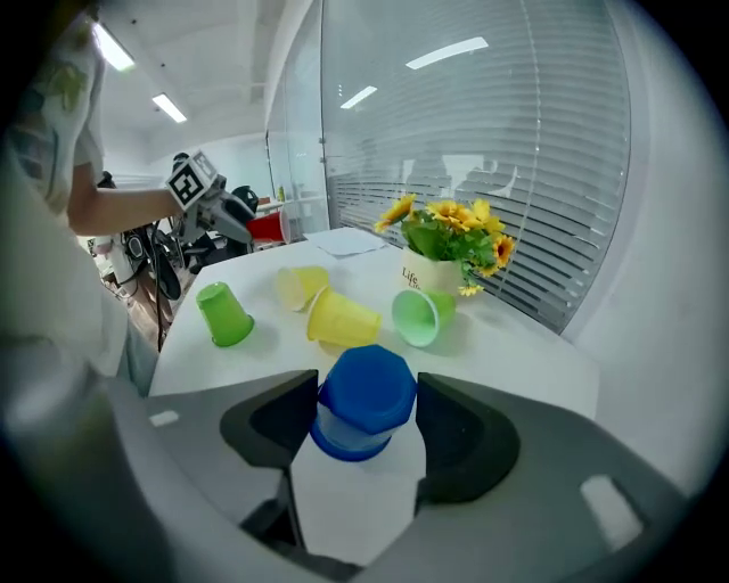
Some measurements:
Q1. How far off is the surface at column 388, row 186 from whoever took this picture? I need it in cm. Round it. Reply in plain English.
A1. The distance between the lens and the surface at column 388, row 186 is 50 cm.

Q2. Out of the surface at column 310, row 378 and the surface at column 382, row 159, which one is the farther away? Reply in plain English.
A2. In terms of distance to the camera, between the surface at column 310, row 378 and the surface at column 382, row 159 the larger belongs to the surface at column 382, row 159.

Q3. How far does the camera sit from the surface at column 239, row 214? I need it in cm. Round it. Reply in plain English.
A3. In this image, the depth of the surface at column 239, row 214 is roughly 31 cm.

Q4. Straight-line distance, the surface at column 326, row 310 to the surface at column 382, row 159? I need it in cm. Round it. Reply in plain English.
A4. The surface at column 326, row 310 and the surface at column 382, row 159 are 54 cm apart.

Q5. Could you work out the distance between the surface at column 325, row 145 and the surface at column 239, row 214? I need it in cm. Round it. Reply in plain English.
A5. The direct distance between the surface at column 325, row 145 and the surface at column 239, row 214 works out to 73 cm.

Q6. Tell me the distance from the camera to the surface at column 326, row 310. I need it in cm. Round it. Reply in plain English.
A6. Seen from the camera, the surface at column 326, row 310 lies at a depth of 18 cm.

Q7. Guess how far the surface at column 416, row 278 is from the lens. I need it in cm. Round it. Reply in plain English.
A7. From where the picture was taken, the surface at column 416, row 278 is about 28 cm away.

